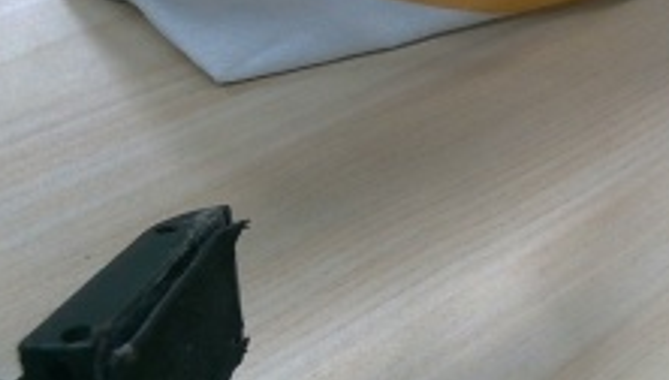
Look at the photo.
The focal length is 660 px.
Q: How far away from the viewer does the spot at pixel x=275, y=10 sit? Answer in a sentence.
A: From where the picture was taken, the spot at pixel x=275, y=10 is about 6.6 inches away.
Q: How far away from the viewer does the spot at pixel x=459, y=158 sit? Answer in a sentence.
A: From where the picture was taken, the spot at pixel x=459, y=158 is about 6.6 inches away.
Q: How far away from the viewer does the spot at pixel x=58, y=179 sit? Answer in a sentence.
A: From where the picture was taken, the spot at pixel x=58, y=179 is about 6.4 inches away.
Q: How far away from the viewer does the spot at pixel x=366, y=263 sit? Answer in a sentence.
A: From where the picture was taken, the spot at pixel x=366, y=263 is about 5.9 inches away.
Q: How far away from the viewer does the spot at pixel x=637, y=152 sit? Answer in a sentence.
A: From where the picture was taken, the spot at pixel x=637, y=152 is about 6.7 inches away.
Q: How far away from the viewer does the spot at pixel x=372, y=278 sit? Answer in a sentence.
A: From where the picture was taken, the spot at pixel x=372, y=278 is about 5.8 inches away.
